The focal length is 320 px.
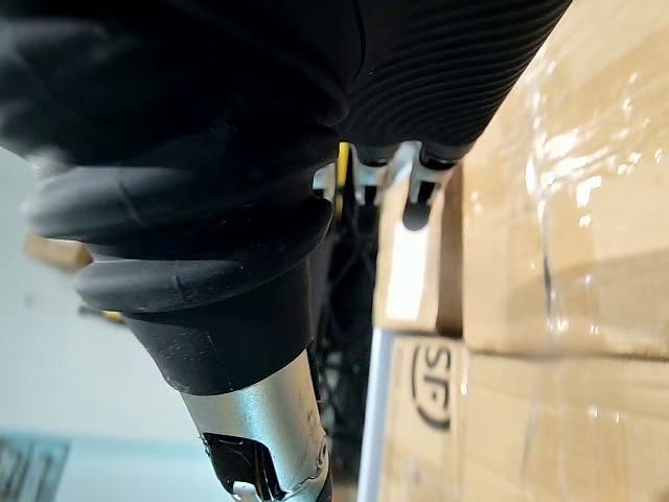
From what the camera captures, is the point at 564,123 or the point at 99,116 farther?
the point at 564,123

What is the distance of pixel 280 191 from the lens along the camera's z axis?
0.060 m

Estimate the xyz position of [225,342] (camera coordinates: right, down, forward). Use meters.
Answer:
(-0.022, 0.017, 0.069)

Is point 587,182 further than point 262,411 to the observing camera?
Yes

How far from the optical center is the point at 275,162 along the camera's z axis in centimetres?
5.6

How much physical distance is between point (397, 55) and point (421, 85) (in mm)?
12

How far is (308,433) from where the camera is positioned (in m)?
0.090

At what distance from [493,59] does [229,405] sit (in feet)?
0.317

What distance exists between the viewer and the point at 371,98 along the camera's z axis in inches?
2.99

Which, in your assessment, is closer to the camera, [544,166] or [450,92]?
[450,92]

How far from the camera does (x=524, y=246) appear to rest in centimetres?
19.9

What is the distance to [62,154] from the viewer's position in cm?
4.8

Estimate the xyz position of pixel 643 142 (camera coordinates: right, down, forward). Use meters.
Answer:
(0.152, -0.060, 0.149)

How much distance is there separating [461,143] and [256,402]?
0.310ft

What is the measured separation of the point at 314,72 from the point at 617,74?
200 mm

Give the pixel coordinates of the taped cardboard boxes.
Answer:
(545, 251)

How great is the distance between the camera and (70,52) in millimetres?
40

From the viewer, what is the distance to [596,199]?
16.2 centimetres
